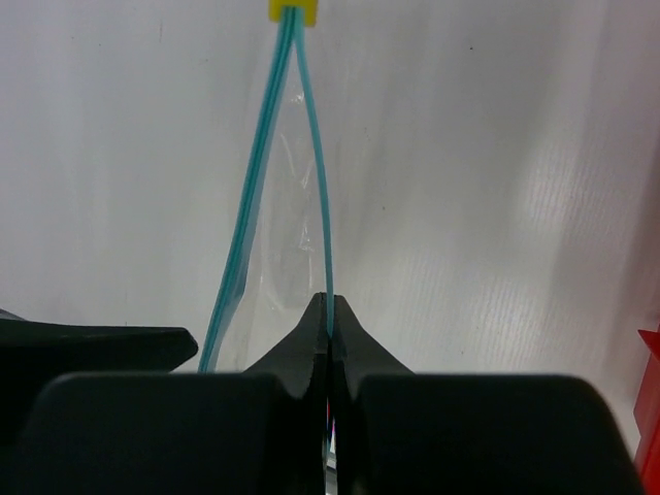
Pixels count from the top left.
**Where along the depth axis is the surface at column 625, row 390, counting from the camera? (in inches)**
Its depth is about 9.4 in.

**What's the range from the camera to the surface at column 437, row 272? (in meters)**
0.266 m, roughly.

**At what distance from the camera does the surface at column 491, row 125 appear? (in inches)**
Depth: 9.1 in.

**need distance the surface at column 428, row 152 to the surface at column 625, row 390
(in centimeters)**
My estimate is 18.5 cm.

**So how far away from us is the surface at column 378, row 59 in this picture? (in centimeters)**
The depth is 24.7 cm.

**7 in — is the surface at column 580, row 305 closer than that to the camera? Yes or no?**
no

